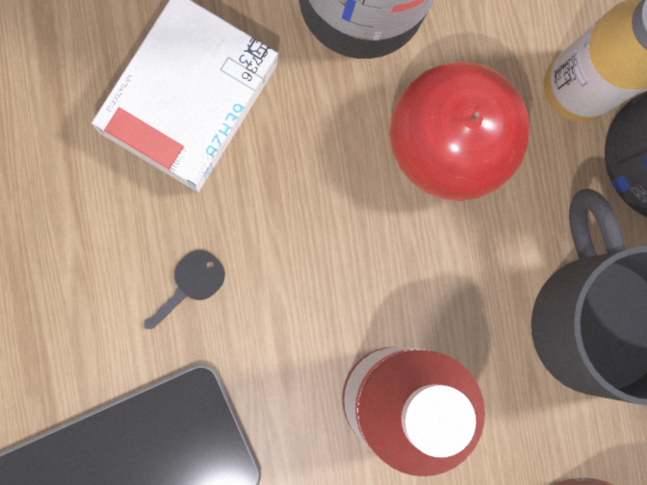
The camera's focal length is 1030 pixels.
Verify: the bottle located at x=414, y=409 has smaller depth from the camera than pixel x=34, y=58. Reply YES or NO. YES.
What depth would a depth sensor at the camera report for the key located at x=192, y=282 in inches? About 22.8 in.
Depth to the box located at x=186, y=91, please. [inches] About 22.1 in.
